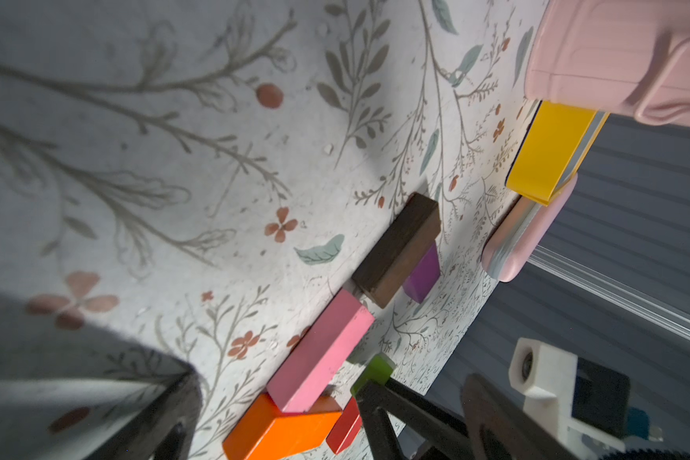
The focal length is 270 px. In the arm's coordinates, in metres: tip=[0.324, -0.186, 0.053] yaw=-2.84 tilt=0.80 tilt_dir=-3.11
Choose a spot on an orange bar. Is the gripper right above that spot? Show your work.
Orange bar: pixel (272, 434)
Going straight down, the gripper lands at: (275, 323)
Offset right in the picture ≈ -0.020 m
Offset up in the picture ≈ -0.049 m
Picture right, in the arm's axes = (cos(yaw), sin(yaw)) = (cos(-2.84), sin(-2.84)) = (-0.955, -0.297)
Picture up, in the arm's axes = (-sin(yaw), cos(yaw)) = (0.297, -0.955)
Move = offset right * picture right + offset up * picture up = -0.020 * (-0.955, -0.297) + (-0.049) * (0.297, -0.955) = (0.005, 0.053) m
Target = tip + move = (0.324, -0.186) + (0.005, 0.053) = (0.329, -0.133) m
Length of the move = sqrt(0.005^2 + 0.053^2) = 0.053 m
Lined up (within 0.02 m)? 0.053 >= 0.02, so no
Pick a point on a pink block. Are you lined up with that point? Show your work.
Pink block: pixel (298, 383)
Going straight down, the gripper lands at: (275, 323)
Offset right in the picture ≈ 0.000 m
Offset up in the picture ≈ -0.031 m
Picture right, in the arm's axes = (cos(yaw), sin(yaw)) = (cos(-2.84), sin(-2.84)) = (-0.955, -0.297)
Picture up, in the arm's axes = (-sin(yaw), cos(yaw)) = (0.297, -0.955)
Move = offset right * picture right + offset up * picture up = 0.000 * (-0.955, -0.297) + (-0.031) * (0.297, -0.955) = (-0.009, 0.030) m
Target = tip + move = (0.324, -0.186) + (-0.009, 0.030) = (0.315, -0.156) m
Length of the move = sqrt((-0.009)^2 + 0.030^2) = 0.031 m
Lined up (within 0.02 m)? 0.031 >= 0.02, so no
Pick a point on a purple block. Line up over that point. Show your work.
Purple block: pixel (421, 280)
Going straight down, the gripper lands at: (275, 323)
Offset right in the picture ≈ 0.104 m
Offset up in the picture ≈ -0.037 m, ignoring height (the point only appears above the landing spot because of the viewpoint)
Picture right, in the arm's axes = (cos(yaw), sin(yaw)) = (cos(-2.84), sin(-2.84)) = (-0.955, -0.297)
Picture up, in the arm's axes = (-sin(yaw), cos(yaw)) = (0.297, -0.955)
Move = offset right * picture right + offset up * picture up = 0.104 * (-0.955, -0.297) + (-0.037) * (0.297, -0.955) = (-0.110, 0.004) m
Target = tip + move = (0.324, -0.186) + (-0.110, 0.004) = (0.214, -0.182) m
Length of the move = sqrt((-0.110)^2 + 0.004^2) = 0.110 m
Lined up to begin with (within 0.02 m)? 0.110 >= 0.02, so no
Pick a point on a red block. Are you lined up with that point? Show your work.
Red block: pixel (343, 434)
Going straight down, the gripper lands at: (275, 323)
Offset right in the picture ≈ 0.034 m
Offset up in the picture ≈ -0.174 m
Picture right, in the arm's axes = (cos(yaw), sin(yaw)) = (cos(-2.84), sin(-2.84)) = (-0.955, -0.297)
Picture up, in the arm's axes = (-sin(yaw), cos(yaw)) = (0.297, -0.955)
Move = offset right * picture right + offset up * picture up = 0.034 * (-0.955, -0.297) + (-0.174) * (0.297, -0.955) = (-0.084, 0.156) m
Target = tip + move = (0.324, -0.186) + (-0.084, 0.156) = (0.240, -0.030) m
Length of the move = sqrt((-0.084)^2 + 0.156^2) = 0.177 m
Lined up (within 0.02 m)? 0.177 >= 0.02, so no
